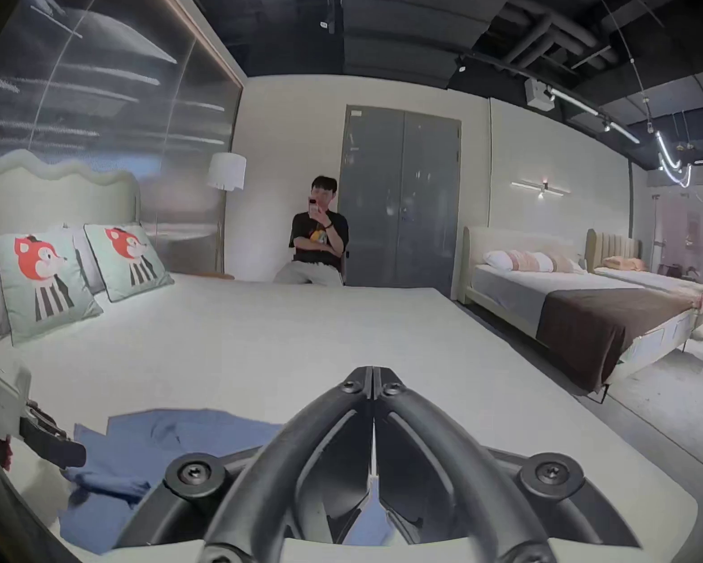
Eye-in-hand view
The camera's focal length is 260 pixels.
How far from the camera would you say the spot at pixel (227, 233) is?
Around 282.2 cm
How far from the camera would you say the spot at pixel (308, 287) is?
Around 131.9 cm
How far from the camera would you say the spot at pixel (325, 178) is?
Around 185.3 cm
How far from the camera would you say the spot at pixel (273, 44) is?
Around 234.3 cm
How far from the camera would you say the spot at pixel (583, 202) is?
Around 272.2 cm
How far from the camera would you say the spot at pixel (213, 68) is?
Around 177.0 cm
